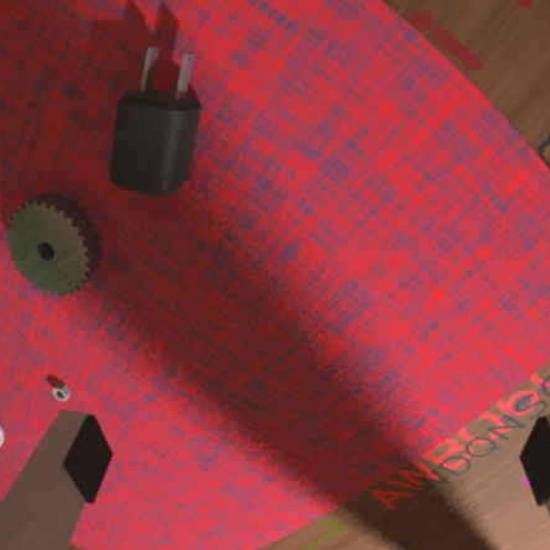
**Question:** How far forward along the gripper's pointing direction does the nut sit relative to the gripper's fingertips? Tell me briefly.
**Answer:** Roughly 9.2 cm.

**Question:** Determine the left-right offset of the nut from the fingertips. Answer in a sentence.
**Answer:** That's 14.1 cm to the left.

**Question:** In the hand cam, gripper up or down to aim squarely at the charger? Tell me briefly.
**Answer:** Up, in the camera frame.

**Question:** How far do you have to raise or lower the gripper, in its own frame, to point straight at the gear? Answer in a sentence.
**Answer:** Shift 1.2 cm up to line up.

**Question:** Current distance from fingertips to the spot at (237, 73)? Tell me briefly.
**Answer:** 12.0 cm.

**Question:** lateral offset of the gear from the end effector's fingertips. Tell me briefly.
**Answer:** For the gear: 10.2 cm to the left.

